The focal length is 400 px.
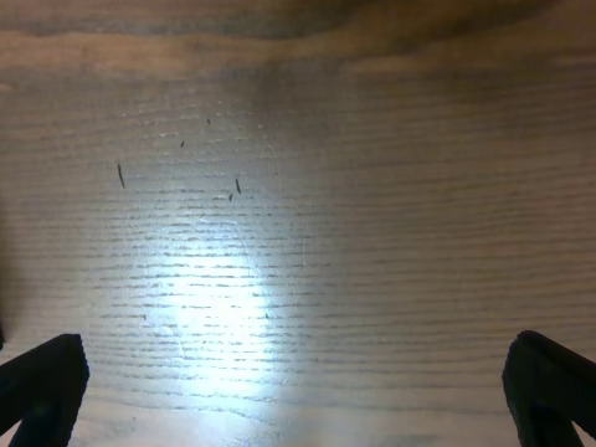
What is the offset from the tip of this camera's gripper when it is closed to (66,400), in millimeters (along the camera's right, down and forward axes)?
(-46, 5, -8)

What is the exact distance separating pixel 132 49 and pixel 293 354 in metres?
0.15

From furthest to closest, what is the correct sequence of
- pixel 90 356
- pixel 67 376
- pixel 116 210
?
pixel 90 356
pixel 116 210
pixel 67 376

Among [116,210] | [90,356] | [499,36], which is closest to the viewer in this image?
[499,36]

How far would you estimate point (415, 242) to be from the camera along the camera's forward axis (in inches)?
7.07

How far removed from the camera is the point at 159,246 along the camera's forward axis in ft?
0.60

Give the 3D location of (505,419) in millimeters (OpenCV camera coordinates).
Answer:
(42, 40, 85)

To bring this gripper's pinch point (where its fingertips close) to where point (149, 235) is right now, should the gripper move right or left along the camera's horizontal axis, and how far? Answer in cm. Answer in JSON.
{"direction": "left", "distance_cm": 6.2}

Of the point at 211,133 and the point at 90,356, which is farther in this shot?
the point at 90,356

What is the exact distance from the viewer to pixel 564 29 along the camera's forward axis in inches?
5.94

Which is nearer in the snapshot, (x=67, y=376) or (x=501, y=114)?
(x=67, y=376)

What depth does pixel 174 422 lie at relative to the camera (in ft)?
0.71

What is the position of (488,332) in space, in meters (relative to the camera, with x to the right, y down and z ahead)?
(0.089, 0.051, 0.193)

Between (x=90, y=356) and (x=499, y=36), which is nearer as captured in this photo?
(x=499, y=36)

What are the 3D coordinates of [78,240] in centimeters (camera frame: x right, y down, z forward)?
(-10.3, 0.8, 18.3)

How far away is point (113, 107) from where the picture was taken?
16.3 centimetres

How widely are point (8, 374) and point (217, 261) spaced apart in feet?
0.38

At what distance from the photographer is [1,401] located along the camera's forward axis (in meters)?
0.07

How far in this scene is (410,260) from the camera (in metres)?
0.18

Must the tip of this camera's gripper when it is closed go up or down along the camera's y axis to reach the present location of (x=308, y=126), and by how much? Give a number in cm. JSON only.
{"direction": "up", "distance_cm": 7.4}

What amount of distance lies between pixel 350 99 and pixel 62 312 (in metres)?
0.17

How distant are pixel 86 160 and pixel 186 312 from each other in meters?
0.08

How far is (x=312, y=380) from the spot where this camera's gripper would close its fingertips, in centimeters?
12.0

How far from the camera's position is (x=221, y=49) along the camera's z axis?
0.15 meters

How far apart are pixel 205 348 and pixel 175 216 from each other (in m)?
0.07

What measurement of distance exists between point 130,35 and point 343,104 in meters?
0.09

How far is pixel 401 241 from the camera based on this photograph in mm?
180
